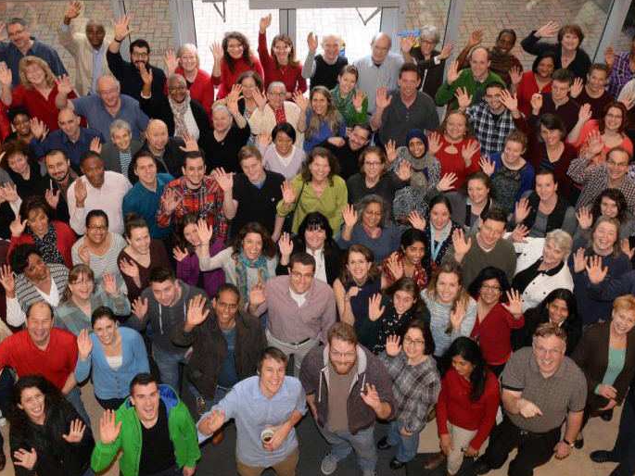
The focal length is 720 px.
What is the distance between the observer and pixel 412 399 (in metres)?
4.99

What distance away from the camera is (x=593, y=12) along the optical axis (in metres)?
8.66

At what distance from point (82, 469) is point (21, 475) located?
41 cm

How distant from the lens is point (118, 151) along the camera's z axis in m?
6.51

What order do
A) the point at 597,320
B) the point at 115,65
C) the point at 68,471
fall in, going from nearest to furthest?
the point at 68,471, the point at 597,320, the point at 115,65

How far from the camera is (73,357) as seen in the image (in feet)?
16.4

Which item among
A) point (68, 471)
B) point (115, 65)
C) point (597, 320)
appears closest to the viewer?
point (68, 471)

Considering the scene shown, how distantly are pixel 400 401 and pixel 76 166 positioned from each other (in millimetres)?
3849

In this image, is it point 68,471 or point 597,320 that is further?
point 597,320

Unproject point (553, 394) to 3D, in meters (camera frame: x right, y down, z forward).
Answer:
(1.57, 1.04, 4.89)

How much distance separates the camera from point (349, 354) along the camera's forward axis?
4.65 metres

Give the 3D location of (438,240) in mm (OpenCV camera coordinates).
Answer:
(956, 17, 5763)

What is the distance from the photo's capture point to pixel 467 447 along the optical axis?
5370 mm

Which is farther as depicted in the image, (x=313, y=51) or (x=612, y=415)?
(x=313, y=51)

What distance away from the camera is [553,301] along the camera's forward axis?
5.12m

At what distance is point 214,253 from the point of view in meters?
5.84

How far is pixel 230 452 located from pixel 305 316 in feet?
5.00

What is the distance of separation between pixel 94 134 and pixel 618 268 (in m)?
4.73

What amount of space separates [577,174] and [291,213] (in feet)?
8.65

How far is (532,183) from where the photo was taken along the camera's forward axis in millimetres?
6483

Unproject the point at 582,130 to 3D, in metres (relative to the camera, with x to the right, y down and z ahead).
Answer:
(2.50, -1.02, 6.90)

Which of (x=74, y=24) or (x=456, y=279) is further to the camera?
(x=74, y=24)

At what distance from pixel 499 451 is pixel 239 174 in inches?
120
